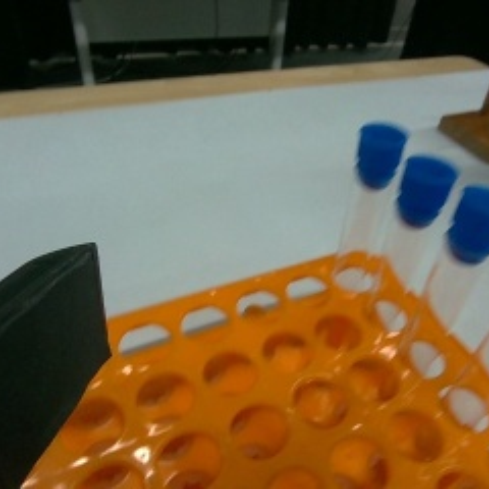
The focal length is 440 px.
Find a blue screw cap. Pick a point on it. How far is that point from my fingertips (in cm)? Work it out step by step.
Where the fingertips would meet: at (314, 274), depth ≈ 11.4 cm
Blue screw cap: at (428, 180), depth ≈ 13.1 cm
Ahead = object depth − fingertip depth = 13.1 − 11.4 = 1.7 cm
Right of the fingertips ≈ 3.5 cm
Down from the fingertips ≈ -2.7 cm
Straight-line distance = √(ahead² + right² + down²) = √(1.7² + 3.5² + (-2.7)²) = 4.7 cm
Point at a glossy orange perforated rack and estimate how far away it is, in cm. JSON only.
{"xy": [257, 392], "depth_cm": 14.7}
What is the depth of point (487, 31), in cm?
122.6
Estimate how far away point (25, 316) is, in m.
0.063
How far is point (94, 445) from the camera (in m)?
0.132
